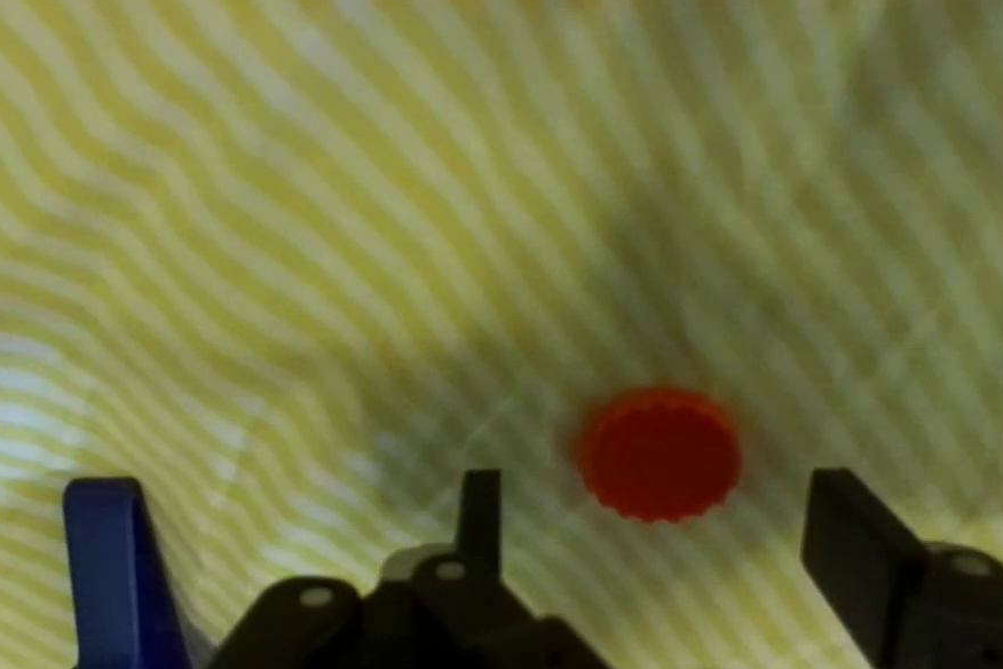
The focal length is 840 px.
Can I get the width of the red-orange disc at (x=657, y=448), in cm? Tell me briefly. Looks like 3.0 centimetres.
